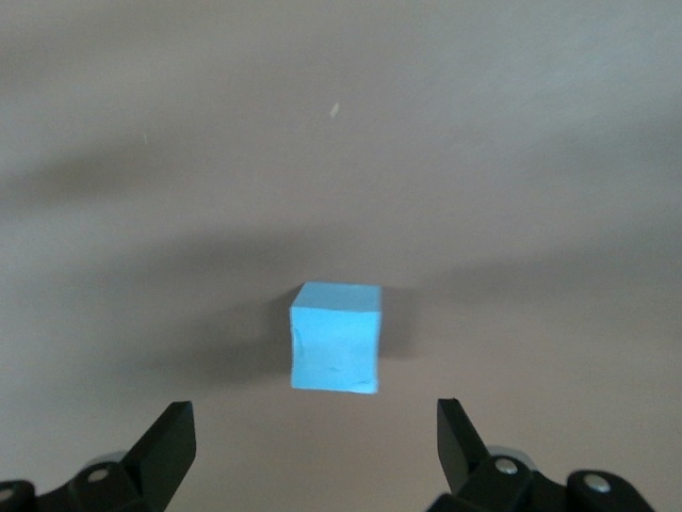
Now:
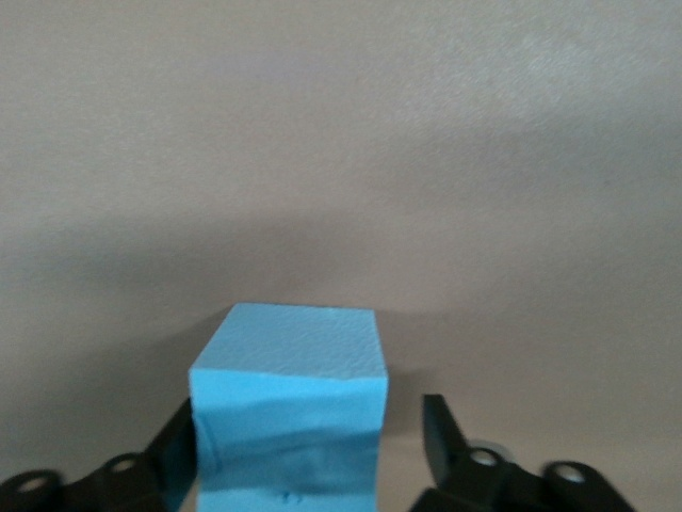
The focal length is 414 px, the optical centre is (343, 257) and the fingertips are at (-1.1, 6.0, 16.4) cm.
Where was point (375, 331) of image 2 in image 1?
[379, 295]
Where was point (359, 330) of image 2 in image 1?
[370, 294]
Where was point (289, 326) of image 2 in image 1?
[335, 292]
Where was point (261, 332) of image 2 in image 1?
[320, 293]
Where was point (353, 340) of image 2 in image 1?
[367, 298]
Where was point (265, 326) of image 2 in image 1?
[322, 291]
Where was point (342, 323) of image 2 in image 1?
[362, 291]
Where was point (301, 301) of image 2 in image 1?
[340, 280]
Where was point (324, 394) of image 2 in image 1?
[350, 318]
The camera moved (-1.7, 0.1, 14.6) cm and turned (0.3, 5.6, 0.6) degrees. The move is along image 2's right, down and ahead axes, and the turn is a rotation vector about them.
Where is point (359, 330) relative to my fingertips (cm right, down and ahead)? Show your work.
Match in image 1: (370, 294)
Lens distortion: small
With the camera's turn undone = (370, 294) rotated by (-0.3, -5.6, -0.6) degrees = (330, 296)
Parallax in y = 296 - 330 = -34 px
Pixels from centre = 296 - 257 = 39 px
Depth = (focal length * move down - pixels from centre * move ahead) / parallax = (414 * 0.1 - 39 * 14.6) / (-34) = (41.4 - 569.4) / (-34) = -528 / (-34) = 15.5 cm
Right of the camera = (x - centre x) * depth / focal length = (359 - 343) * 15.5 / 414 = 0.6 cm
Down from the camera = (y - centre y) * depth / focal length = (330 - 257) * 15.5 / 414 = 2.7 cm
Offset = (right, down, depth) - fingertips = (0.6, 2.7, 15.5) - (-1.1, 6.0, 16.4) = (1.7, -3.3, -0.9) cm
Would the fingertips close on that exact spot? no
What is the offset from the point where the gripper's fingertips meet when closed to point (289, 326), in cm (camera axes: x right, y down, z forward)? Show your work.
Match in image 1: (335, 292)
Lens distortion: small, but the parallax is too slight for a reliable depth
Depth ~ 15.4 cm
Right of the camera = (x - centre x) * depth / focal length = (289 - 343) * 15.4 / 414 = -2.0 cm
Down from the camera = (y - centre y) * depth / focal length = (326 - 257) * 15.4 / 414 = 2.6 cm
Offset = (right, down, depth) - fingertips = (-2.0, 2.6, 15.4) - (-1.1, 6.0, 16.4) = (-0.9, -3.4, -1.0) cm
Would the fingertips close on that exact spot? no
